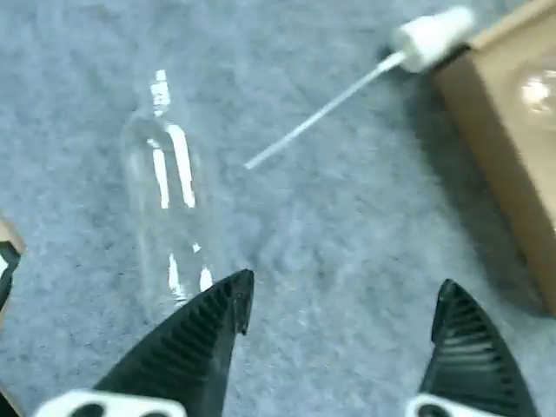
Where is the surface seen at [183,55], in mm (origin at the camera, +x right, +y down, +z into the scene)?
(-53, -79, 201)

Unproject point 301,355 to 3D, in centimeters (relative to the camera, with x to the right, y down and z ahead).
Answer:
(0.7, 7.8, 20.7)

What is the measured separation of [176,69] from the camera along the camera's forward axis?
20.0 centimetres

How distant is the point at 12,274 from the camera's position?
0.640 ft

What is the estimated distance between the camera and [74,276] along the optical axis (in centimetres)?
19.8

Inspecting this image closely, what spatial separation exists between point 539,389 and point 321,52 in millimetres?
219

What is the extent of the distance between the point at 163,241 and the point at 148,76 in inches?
3.30

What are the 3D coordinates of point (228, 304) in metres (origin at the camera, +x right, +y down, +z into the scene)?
(-0.017, 0.027, 0.111)

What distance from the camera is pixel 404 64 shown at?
7.99 inches

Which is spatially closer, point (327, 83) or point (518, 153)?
point (518, 153)

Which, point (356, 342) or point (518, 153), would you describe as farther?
point (356, 342)

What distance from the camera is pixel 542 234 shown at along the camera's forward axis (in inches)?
7.37

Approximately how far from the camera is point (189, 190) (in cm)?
20.1

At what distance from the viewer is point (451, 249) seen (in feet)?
0.69

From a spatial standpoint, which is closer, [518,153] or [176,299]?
[518,153]

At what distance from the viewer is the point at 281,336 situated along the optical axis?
0.21 metres

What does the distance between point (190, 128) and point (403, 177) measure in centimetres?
11.5

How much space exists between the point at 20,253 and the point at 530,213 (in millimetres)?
250

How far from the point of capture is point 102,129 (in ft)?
0.65

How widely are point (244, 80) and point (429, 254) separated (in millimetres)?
134

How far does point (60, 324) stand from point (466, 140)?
0.23m
